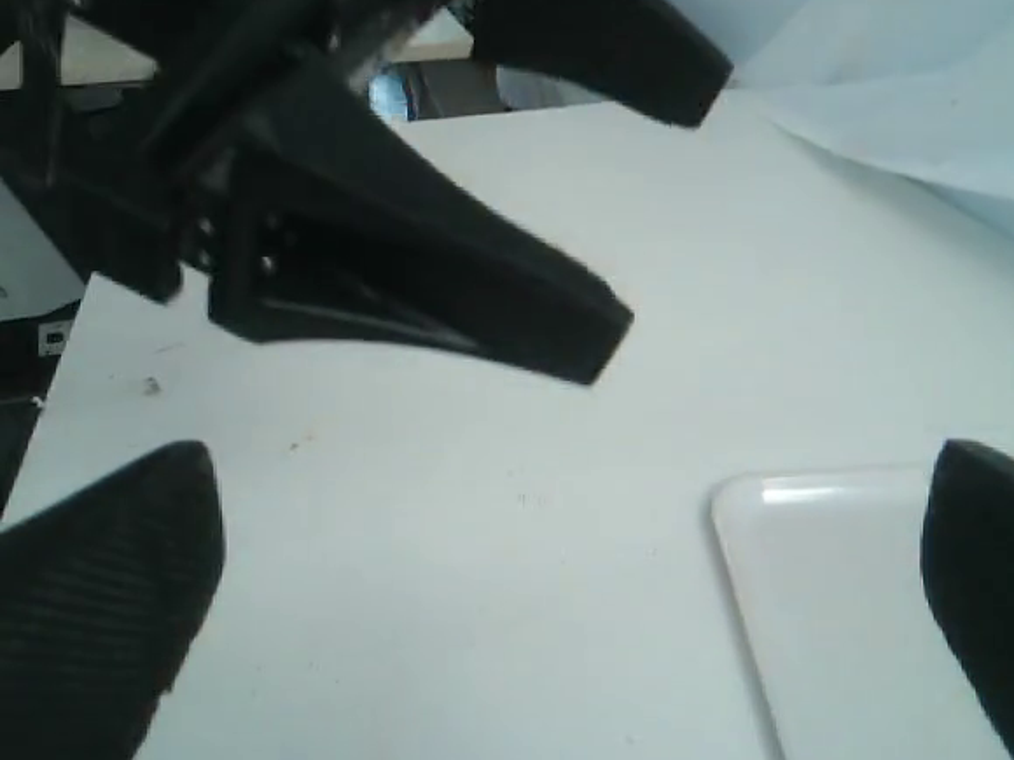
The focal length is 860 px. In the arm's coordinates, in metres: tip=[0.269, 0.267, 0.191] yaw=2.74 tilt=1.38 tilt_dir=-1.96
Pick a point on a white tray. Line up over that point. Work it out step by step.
White tray: pixel (864, 682)
Going straight down, the gripper lands: below the image
Gap right in the image ≈ 0.126 m
Gap up in the image ≈ 0.143 m
Image right, in the arm's axes = (cos(yaw), sin(yaw)) = (cos(2.74), sin(2.74)) = (-0.920, 0.391)
Image up, in the arm's axes = (-sin(yaw), cos(yaw)) = (-0.391, -0.920)
Move = gap right * image right + gap up * image up = 0.126 * (-0.920, 0.391) + 0.143 * (-0.391, -0.920) = (-0.172, -0.082) m
New position = tip + move = (0.269, 0.267) + (-0.172, -0.082) = (0.097, 0.185) m
Distance to move = sqrt((-0.172)^2 + (-0.082)^2) = 0.191 m
Lined up before moving (within 0.02 m)? 0.191 >= 0.02, so no
